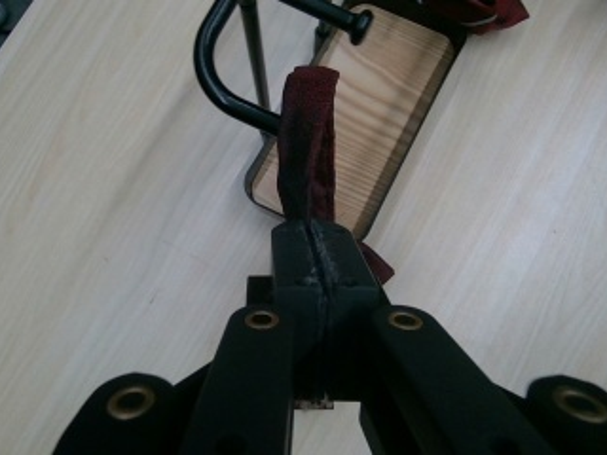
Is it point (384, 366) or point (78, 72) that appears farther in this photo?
point (78, 72)

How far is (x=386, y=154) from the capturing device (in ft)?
1.075

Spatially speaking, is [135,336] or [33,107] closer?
[135,336]

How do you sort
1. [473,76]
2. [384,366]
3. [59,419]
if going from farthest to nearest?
[473,76] > [59,419] > [384,366]

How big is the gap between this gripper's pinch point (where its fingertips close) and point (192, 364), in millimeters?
237

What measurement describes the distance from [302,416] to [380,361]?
0.855 feet

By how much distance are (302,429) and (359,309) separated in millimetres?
257

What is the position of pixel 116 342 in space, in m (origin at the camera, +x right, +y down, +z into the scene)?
(-0.148, 0.091, 0.315)

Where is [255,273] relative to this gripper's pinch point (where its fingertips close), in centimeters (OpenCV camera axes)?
(-3.9, 2.9, 20.8)

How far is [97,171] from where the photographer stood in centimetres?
33.9

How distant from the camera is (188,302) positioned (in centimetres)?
31.9

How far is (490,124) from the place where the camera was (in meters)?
0.340

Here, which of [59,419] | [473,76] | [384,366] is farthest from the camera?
[473,76]

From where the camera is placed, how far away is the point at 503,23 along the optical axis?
330 millimetres

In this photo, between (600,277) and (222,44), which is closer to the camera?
(600,277)

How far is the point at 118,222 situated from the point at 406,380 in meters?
0.319

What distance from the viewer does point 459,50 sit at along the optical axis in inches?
13.38

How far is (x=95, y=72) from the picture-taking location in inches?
13.94

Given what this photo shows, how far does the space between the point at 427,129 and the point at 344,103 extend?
7.1cm

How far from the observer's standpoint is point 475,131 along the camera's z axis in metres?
0.339

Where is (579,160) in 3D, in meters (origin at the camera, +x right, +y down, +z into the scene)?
(0.212, -0.052, 0.333)

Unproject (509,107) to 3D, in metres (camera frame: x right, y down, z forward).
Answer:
(0.164, -0.096, 0.342)

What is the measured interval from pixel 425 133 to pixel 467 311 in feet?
0.467

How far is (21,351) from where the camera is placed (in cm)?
31.5

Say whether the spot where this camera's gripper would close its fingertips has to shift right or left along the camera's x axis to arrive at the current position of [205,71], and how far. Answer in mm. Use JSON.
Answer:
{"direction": "left", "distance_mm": 36}

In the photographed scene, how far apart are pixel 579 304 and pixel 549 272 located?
0.030 metres

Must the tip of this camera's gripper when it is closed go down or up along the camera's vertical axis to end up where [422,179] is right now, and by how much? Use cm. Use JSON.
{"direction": "up", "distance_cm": 4.6}
